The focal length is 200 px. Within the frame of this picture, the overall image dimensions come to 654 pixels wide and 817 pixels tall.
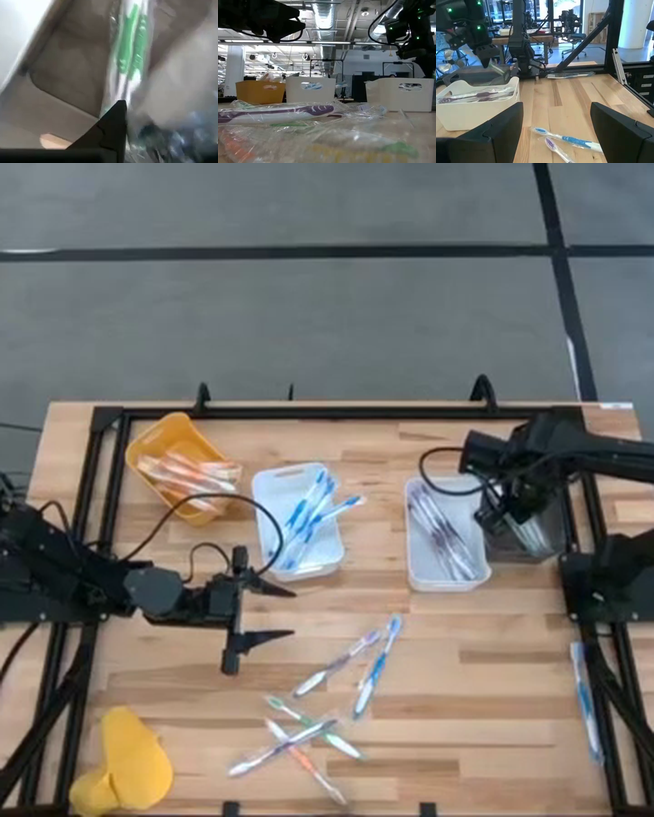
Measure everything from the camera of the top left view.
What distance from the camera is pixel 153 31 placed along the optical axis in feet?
0.64

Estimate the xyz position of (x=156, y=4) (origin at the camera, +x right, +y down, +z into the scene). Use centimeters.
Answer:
(4.5, -7.3, 18.6)

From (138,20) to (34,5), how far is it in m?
0.09

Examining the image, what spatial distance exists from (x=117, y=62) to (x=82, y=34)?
40mm

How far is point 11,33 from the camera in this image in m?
0.17

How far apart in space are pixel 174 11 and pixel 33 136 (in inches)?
7.61

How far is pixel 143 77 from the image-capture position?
0.20 m

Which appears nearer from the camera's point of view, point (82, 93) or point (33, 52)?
point (33, 52)

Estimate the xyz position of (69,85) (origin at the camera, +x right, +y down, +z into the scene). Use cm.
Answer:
(-4.0, 0.4, 20.3)

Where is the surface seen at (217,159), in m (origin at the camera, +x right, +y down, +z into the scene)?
(0.022, 0.016, 0.040)

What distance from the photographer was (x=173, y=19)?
196mm

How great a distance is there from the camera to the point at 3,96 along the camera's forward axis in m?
0.20

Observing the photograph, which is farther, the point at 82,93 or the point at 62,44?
the point at 82,93

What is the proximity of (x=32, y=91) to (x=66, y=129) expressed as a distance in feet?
0.19

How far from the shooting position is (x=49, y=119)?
0.21 metres

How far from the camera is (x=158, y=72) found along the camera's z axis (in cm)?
21.6

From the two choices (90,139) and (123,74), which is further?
(123,74)

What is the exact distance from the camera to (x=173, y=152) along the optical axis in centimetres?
6.4

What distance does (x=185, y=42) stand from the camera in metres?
0.21

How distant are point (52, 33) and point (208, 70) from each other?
17.4cm

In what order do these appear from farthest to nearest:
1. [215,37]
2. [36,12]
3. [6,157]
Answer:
[215,37] > [36,12] > [6,157]

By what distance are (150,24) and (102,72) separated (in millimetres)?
66

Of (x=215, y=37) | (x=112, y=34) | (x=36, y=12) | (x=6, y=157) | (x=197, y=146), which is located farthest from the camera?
(x=215, y=37)
